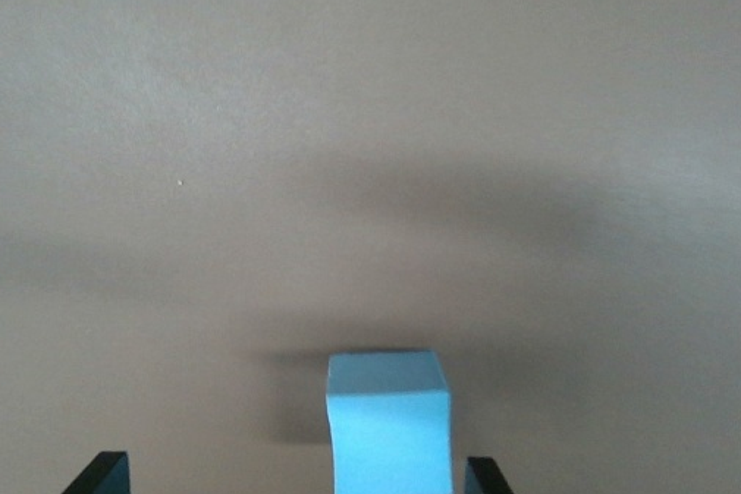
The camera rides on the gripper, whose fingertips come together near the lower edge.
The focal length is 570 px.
Tell me how far the end effector's fingertips are from the small matte sky-blue cube @ (389, 396).
12.3 centimetres
